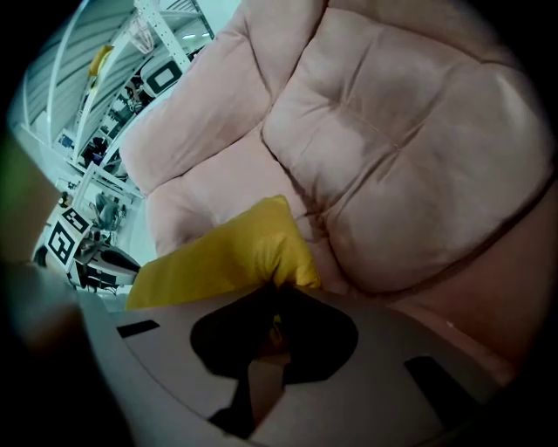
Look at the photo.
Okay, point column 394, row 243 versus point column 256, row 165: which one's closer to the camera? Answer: point column 394, row 243
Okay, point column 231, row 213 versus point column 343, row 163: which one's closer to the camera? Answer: point column 343, row 163
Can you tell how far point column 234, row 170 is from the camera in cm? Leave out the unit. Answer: 24.6
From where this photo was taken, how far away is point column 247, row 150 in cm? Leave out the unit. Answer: 25.0
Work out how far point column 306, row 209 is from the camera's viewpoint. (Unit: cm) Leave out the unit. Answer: 22.1
